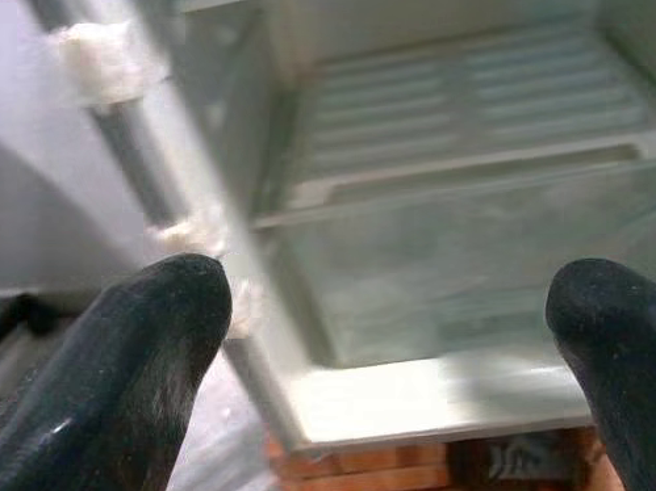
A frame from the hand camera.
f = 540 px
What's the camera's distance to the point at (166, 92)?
Depth: 33.2 centimeters.
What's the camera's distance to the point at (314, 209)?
Depth: 45.1 centimeters.
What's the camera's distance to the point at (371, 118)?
Depth: 49.9 centimeters.
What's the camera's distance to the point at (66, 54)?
Depth: 28.0 centimeters.
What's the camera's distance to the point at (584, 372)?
Depth: 8.8 centimeters.
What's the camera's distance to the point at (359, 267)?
Depth: 49.5 centimeters.
